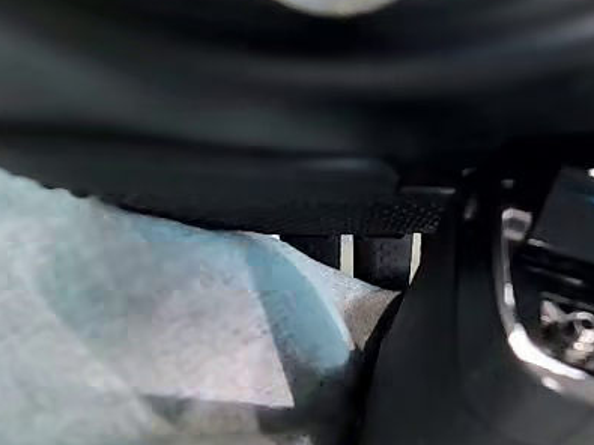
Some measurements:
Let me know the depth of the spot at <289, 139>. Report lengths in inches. Approximately 2.4 in.
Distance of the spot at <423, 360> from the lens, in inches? Approximately 2.5 in.
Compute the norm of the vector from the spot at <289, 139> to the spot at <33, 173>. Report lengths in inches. Approximately 1.8 in.
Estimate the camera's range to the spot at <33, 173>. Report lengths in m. Approximately 0.081 m.
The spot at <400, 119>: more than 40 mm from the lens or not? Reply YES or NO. YES.
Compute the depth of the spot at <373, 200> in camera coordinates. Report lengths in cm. Approximately 7.3 cm.
